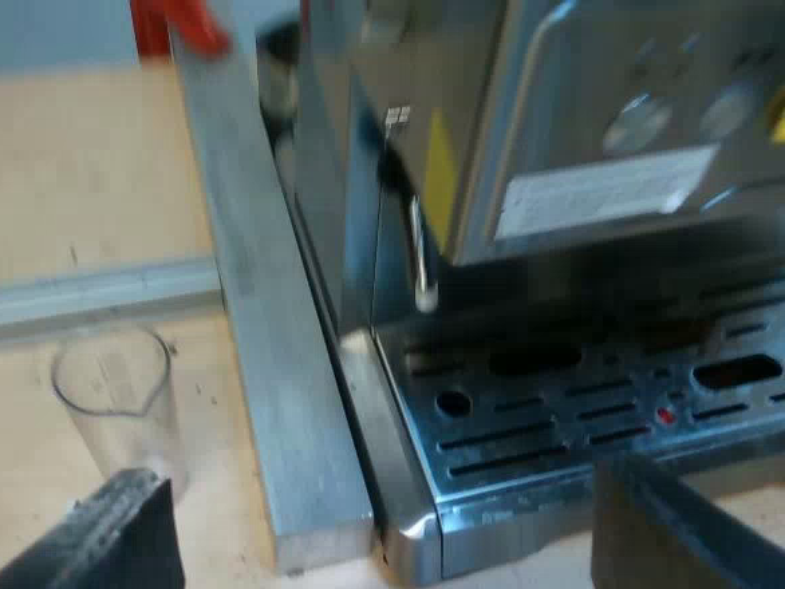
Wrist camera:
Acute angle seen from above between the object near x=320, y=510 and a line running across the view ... 74 deg
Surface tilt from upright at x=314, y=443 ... 89 deg
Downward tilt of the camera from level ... 49 deg
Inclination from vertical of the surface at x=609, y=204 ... 1 deg
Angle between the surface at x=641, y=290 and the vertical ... 89 deg
